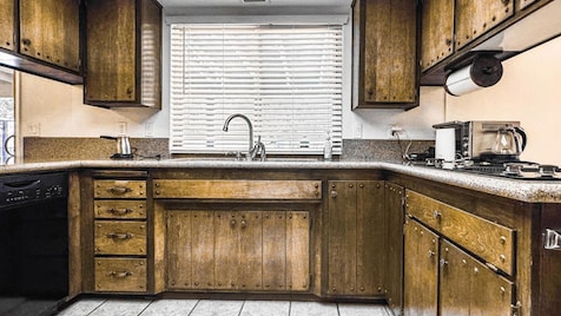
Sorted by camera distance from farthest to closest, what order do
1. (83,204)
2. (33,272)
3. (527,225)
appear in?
(83,204) → (33,272) → (527,225)

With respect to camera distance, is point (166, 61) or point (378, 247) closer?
point (378, 247)

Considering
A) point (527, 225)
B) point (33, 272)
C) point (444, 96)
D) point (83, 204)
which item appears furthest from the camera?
point (444, 96)

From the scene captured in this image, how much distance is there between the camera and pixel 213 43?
3210mm

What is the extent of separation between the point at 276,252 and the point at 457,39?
1745mm

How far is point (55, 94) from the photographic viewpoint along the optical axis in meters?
3.27

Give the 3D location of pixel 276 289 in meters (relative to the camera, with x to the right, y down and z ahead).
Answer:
(-0.03, 0.90, 2.58)

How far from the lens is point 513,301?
943mm

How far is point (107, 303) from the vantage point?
8.44 feet

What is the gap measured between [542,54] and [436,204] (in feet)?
5.47

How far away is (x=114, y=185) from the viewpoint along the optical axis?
8.41 ft

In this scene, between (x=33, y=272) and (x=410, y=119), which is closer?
(x=33, y=272)

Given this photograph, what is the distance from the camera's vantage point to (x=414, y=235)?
181cm

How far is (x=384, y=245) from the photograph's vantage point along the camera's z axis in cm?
242

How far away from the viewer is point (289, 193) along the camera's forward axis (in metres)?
2.53

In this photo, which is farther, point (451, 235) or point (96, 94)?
point (96, 94)

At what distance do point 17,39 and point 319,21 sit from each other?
6.91 ft

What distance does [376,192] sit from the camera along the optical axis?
8.00ft

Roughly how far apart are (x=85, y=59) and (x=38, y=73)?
1.11 feet

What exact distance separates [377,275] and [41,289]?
2022 millimetres

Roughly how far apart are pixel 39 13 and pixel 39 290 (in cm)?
174

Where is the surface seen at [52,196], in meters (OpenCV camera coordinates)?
(-1.36, 0.23, 2.32)

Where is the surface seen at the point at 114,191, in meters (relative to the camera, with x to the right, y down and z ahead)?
(-1.10, 0.22, 2.57)
